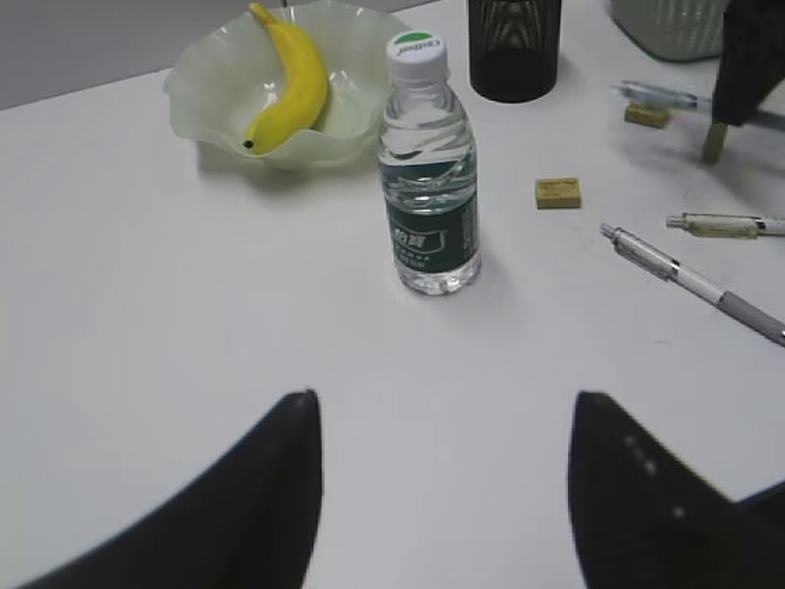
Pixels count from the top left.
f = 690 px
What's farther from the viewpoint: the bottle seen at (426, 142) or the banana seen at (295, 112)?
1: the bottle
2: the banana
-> 2
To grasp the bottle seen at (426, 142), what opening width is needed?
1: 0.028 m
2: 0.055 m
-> 2
